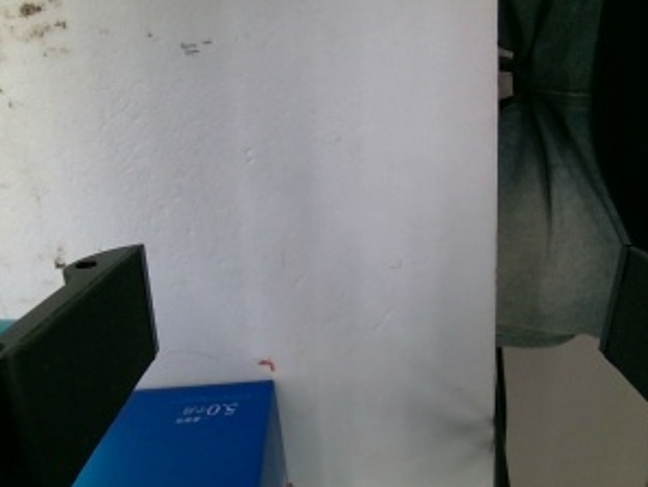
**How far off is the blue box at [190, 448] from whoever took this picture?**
0.246 m.

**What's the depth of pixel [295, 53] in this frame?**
0.253 m.

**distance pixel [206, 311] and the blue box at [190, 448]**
0.079 m.

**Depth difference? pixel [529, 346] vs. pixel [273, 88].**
0.143 m.

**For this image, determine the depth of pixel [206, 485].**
0.220 m.

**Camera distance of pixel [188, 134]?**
0.263 m.

